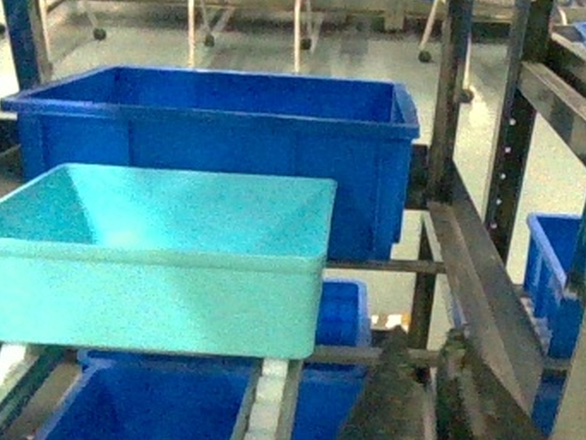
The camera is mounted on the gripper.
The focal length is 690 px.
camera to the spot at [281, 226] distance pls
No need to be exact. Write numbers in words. Eighty centimetres
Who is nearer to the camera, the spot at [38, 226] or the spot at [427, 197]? The spot at [38, 226]
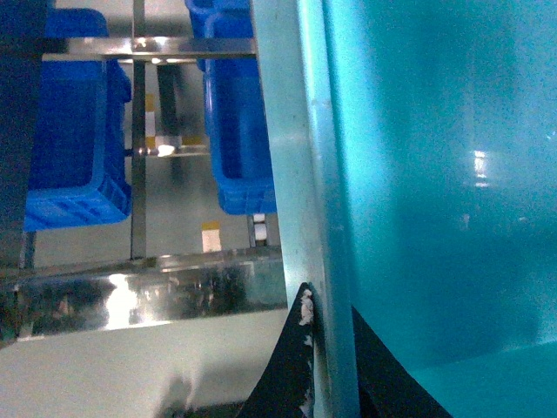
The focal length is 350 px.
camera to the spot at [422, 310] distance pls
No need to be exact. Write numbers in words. Seventeen centimetres
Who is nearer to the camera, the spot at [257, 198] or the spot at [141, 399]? The spot at [257, 198]
